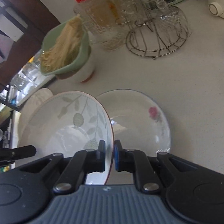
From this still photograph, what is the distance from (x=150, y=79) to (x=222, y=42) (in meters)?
0.206

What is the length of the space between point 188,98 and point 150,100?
77 mm

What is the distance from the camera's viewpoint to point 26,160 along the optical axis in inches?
7.53

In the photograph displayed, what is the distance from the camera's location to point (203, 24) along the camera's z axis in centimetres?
28.8

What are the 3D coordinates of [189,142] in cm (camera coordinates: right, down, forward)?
(12.9, 5.1, 21.8)

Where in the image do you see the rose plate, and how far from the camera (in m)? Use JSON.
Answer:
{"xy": [145, 122], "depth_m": 0.259}

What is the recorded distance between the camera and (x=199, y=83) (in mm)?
247

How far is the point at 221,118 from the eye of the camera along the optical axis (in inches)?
8.04

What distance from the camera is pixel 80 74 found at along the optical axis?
0.336m

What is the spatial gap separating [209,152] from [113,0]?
0.403 metres

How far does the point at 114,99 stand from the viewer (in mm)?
287

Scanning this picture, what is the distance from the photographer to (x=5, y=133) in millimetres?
566

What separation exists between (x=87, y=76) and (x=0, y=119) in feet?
2.003

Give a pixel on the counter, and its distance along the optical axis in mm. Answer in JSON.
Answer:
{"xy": [195, 104], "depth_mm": 237}

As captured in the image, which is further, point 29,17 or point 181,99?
point 29,17

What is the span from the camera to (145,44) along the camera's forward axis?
34.4 cm

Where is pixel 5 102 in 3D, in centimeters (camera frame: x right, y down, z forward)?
(-41.1, -3.2, 47.0)

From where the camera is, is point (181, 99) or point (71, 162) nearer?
point (71, 162)
